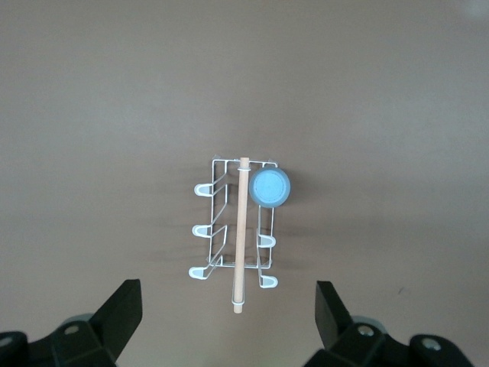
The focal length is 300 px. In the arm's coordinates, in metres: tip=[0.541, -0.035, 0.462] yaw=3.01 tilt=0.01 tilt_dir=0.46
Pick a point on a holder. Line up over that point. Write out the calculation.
Holder: pixel (241, 229)
Going straight down, the gripper lands at: (242, 208)
Error right in the picture ≈ -0.003 m
Error up in the picture ≈ -0.034 m
Picture right, in the arm's axes = (cos(yaw), sin(yaw)) = (cos(3.01), sin(3.01)) = (-0.991, 0.131)
Picture up, in the arm's axes = (-sin(yaw), cos(yaw)) = (-0.131, -0.991)
Move = error right * picture right + error up * picture up = -0.003 * (-0.991, 0.131) + (-0.034) * (-0.131, -0.991) = (0.007, 0.033) m
New position = tip + move = (0.541, -0.035) + (0.007, 0.033) = (0.548, -0.002) m
Distance to move = sqrt(0.007^2 + 0.033^2) = 0.034 m
Already lined up (within 0.02 m)? 0.034 >= 0.02, so no
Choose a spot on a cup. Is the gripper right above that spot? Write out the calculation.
Cup: pixel (270, 187)
Going straight down, the gripper lands at: (242, 208)
Error right in the picture ≈ 0.045 m
Error up in the picture ≈ 0.031 m
Picture right, in the arm's axes = (cos(yaw), sin(yaw)) = (cos(3.01), sin(3.01)) = (-0.991, 0.131)
Picture up, in the arm's axes = (-sin(yaw), cos(yaw)) = (-0.131, -0.991)
Move = error right * picture right + error up * picture up = 0.045 * (-0.991, 0.131) + 0.031 * (-0.131, -0.991) = (-0.049, -0.025) m
New position = tip + move = (0.541, -0.035) + (-0.049, -0.025) = (0.492, -0.060) m
Distance to move = sqrt((-0.049)^2 + (-0.025)^2) = 0.055 m
Lined up (within 0.02 m)? 0.055 >= 0.02, so no
